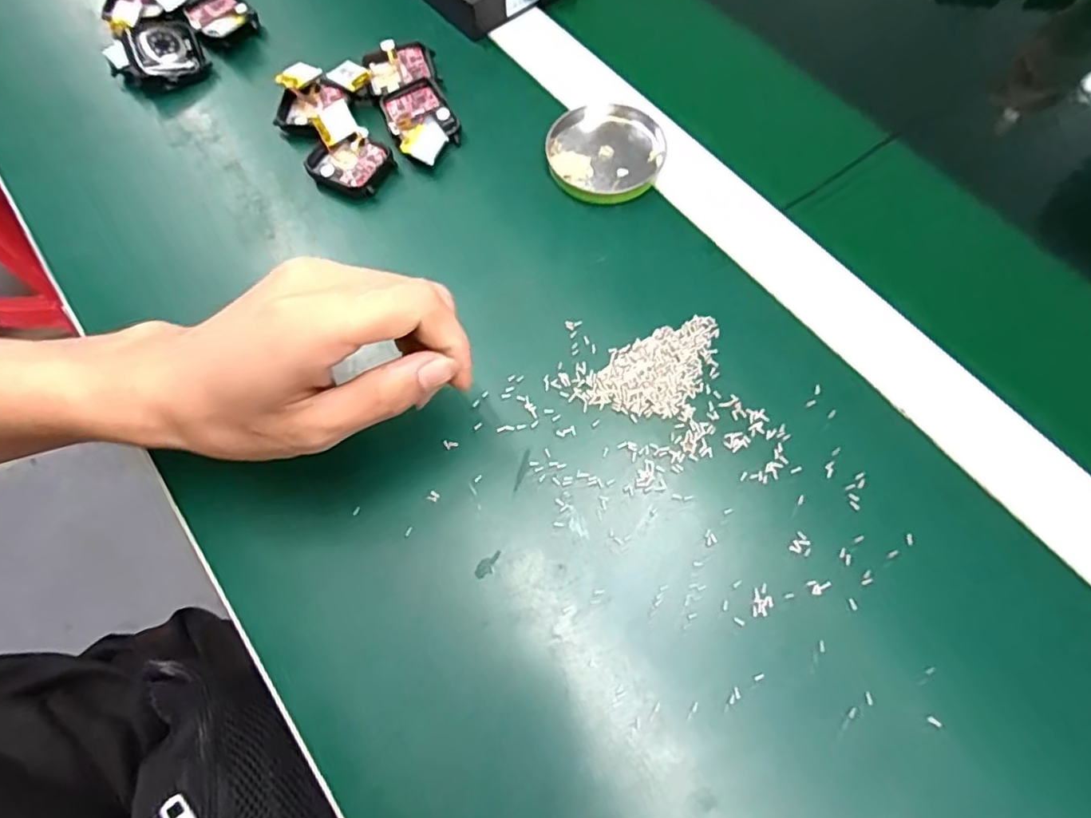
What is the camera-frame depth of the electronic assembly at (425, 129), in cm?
35.5
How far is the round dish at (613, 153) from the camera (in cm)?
34.7
